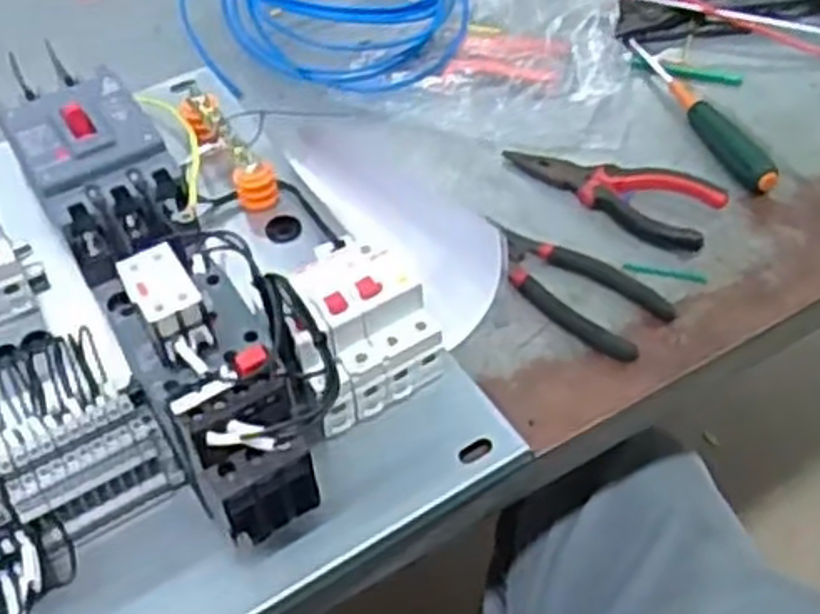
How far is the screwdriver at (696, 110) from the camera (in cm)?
72.0
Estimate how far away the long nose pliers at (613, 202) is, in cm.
66.8
